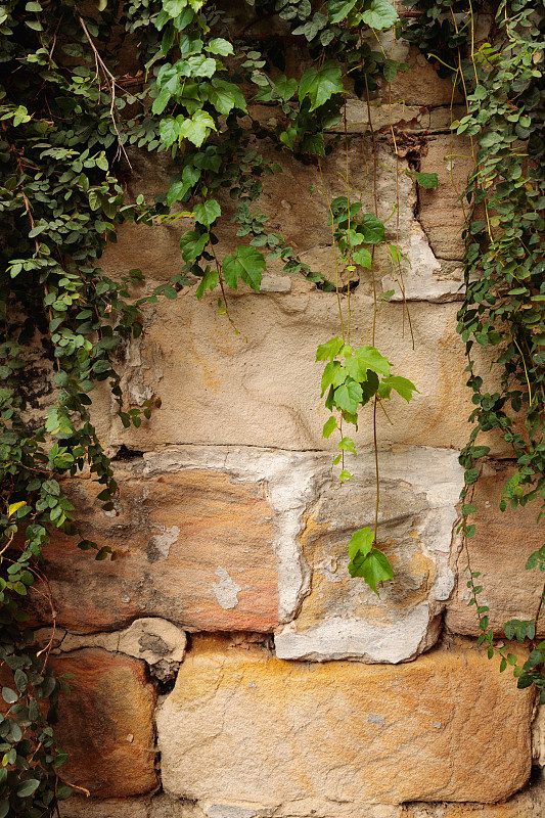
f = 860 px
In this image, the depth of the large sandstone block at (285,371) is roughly 136 centimeters.
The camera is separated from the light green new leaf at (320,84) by 122 centimeters.
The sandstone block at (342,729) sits 135 centimeters from the camera.
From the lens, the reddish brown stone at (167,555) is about 138 centimeters away.
